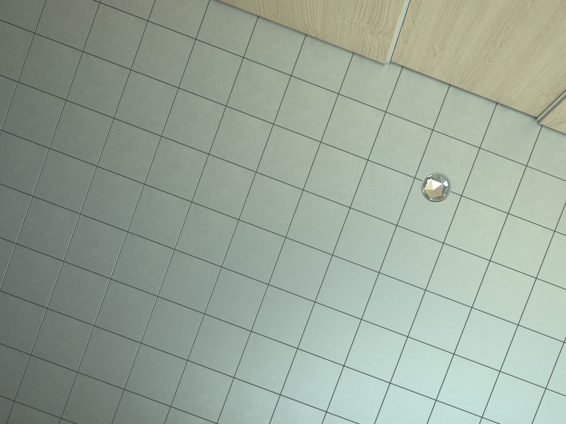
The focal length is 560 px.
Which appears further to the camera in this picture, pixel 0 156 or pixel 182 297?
pixel 0 156

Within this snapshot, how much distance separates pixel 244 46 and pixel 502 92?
5.37 ft

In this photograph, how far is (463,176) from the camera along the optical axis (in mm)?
3768

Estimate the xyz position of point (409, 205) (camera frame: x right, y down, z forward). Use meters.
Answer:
(0.82, -0.04, 3.73)

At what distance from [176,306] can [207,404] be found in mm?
669

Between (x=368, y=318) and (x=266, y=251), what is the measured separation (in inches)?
30.9

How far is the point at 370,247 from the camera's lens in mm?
3669

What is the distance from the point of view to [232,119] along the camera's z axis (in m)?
3.89

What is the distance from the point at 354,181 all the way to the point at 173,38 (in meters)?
1.46

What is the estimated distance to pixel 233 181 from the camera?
3792 mm

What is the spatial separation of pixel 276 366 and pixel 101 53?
2.28 meters

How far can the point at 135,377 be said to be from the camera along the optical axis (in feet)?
11.5

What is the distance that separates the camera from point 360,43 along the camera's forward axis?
383cm

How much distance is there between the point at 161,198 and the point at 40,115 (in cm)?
93

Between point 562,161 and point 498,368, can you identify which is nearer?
point 498,368

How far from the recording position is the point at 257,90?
393 centimetres

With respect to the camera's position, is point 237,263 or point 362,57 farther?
point 362,57

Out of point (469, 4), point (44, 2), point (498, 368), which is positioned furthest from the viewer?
point (44, 2)

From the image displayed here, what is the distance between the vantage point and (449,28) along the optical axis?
3.41m

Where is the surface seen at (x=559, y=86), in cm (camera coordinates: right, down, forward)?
(158, -68, 346)

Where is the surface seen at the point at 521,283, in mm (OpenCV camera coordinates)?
(1544, 449, 3593)

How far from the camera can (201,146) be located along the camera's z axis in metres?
3.85

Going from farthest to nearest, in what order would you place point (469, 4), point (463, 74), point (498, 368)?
point (463, 74), point (498, 368), point (469, 4)
